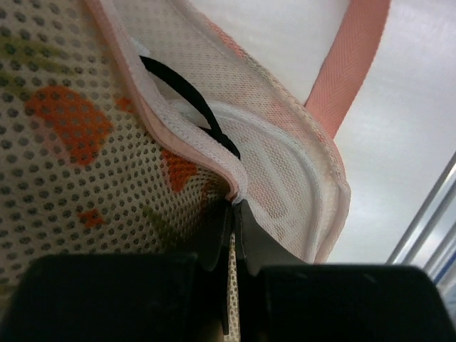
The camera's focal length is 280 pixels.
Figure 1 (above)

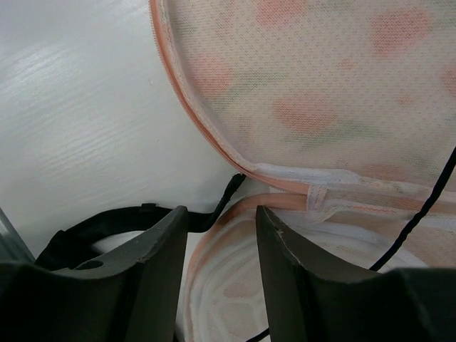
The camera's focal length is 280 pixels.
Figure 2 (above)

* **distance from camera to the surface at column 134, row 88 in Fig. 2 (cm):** 15.3
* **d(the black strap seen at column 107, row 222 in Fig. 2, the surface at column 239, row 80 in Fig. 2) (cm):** 13.0
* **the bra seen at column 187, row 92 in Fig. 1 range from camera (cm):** 11.5
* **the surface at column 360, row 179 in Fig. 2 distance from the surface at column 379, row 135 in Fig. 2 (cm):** 2.2
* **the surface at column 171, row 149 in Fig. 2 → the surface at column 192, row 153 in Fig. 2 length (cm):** 1.3
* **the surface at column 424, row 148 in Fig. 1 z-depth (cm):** 17.1
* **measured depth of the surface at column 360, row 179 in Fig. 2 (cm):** 13.3
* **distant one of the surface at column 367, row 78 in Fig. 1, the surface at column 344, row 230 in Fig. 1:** surface at column 344, row 230 in Fig. 1
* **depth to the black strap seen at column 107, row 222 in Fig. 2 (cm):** 19.0
